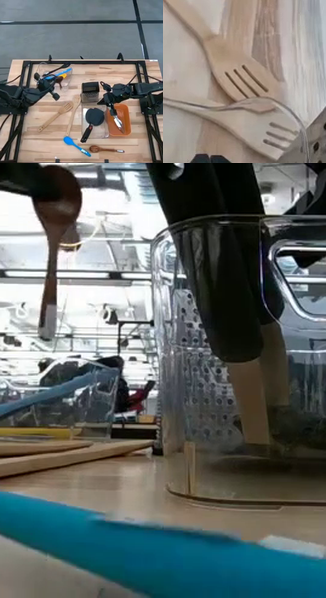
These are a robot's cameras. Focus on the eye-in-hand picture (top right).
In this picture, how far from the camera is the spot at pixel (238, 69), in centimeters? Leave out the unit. 38.3
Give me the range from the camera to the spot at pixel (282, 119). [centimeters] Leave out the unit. 34.9
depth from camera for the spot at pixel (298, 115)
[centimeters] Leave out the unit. 36.0
